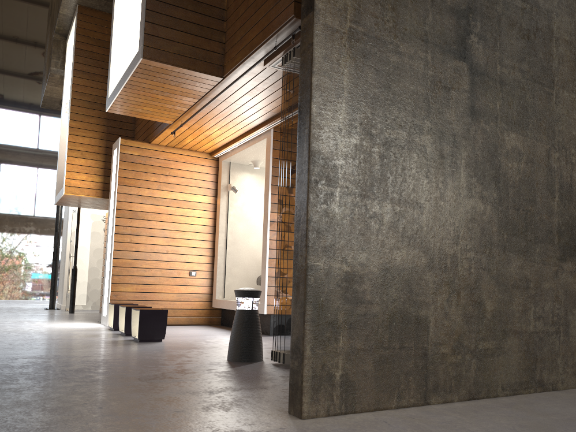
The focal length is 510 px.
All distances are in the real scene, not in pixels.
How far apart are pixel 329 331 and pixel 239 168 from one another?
6.73 metres

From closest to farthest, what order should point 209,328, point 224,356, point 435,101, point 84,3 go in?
point 435,101
point 224,356
point 209,328
point 84,3

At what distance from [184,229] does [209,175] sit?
3.60ft

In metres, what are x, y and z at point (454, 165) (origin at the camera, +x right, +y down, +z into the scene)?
(1.13, -0.34, 3.50)

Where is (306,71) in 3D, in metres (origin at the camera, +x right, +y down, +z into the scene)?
(0.11, -0.85, 3.04)

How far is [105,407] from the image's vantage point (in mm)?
2846

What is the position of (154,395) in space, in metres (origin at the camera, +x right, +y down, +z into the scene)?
(-0.84, 1.14, 3.19)

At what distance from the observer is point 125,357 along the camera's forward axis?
15.7 feet

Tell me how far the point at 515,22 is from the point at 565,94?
2.49 feet

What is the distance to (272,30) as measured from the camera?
4.91m

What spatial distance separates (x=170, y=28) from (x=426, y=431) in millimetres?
4861

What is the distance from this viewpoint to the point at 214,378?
12.7ft

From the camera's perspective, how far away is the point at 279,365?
15.1ft

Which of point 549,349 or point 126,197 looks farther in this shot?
point 126,197

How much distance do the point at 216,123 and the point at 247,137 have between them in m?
0.61

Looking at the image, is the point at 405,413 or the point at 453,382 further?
the point at 453,382

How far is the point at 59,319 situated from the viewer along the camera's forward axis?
9.09 metres

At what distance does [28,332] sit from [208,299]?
3049 mm

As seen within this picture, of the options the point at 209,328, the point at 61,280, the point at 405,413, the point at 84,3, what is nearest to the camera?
the point at 405,413

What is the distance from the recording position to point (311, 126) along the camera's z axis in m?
2.95

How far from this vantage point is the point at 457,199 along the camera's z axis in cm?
348

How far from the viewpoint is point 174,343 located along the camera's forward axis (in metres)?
6.01

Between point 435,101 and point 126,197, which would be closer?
point 435,101
